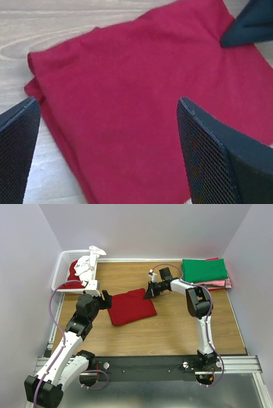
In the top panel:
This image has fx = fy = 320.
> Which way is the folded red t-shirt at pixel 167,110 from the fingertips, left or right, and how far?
6.1cm right
